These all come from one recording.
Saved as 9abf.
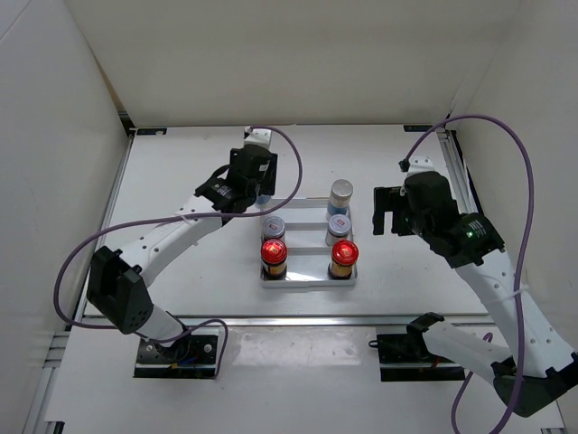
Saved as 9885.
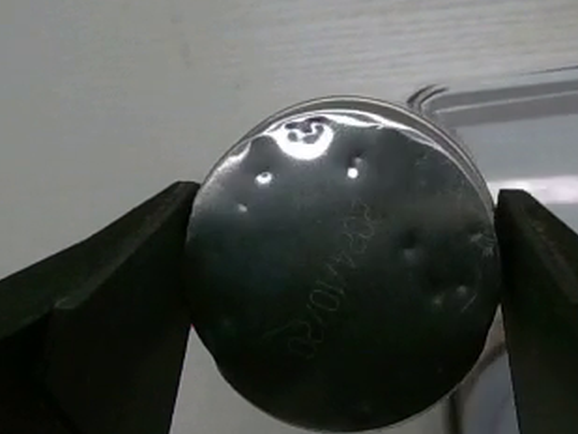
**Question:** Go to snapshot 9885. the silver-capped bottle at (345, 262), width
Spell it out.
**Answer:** two inches

